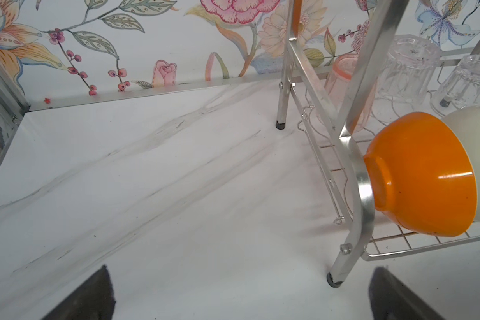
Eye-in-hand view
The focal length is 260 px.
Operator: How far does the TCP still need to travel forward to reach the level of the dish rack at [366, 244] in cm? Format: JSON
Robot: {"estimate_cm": 9.7}
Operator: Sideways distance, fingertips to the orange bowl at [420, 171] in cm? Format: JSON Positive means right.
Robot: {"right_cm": 15.9}
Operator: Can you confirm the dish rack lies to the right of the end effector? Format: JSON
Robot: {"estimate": true}
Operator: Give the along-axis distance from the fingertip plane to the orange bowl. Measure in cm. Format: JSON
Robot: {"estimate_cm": 12.9}
